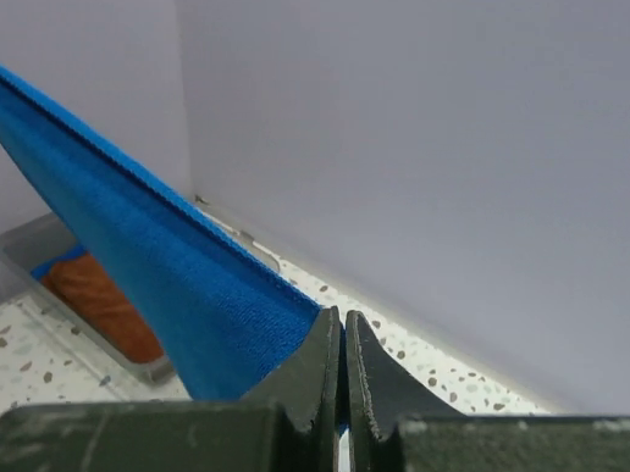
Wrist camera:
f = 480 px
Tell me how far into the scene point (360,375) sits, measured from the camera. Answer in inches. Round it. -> 4
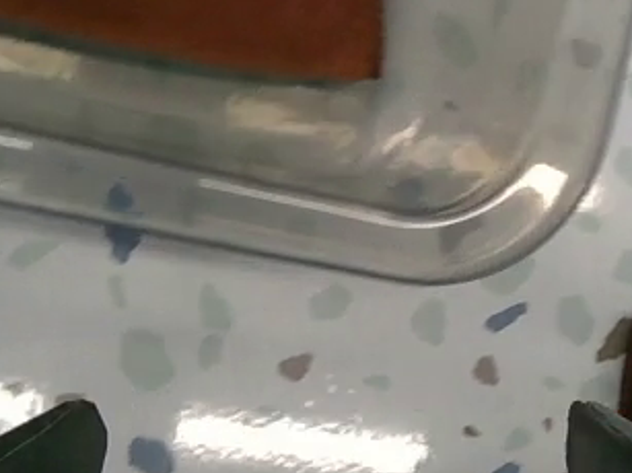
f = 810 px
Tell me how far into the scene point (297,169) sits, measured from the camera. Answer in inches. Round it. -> 10
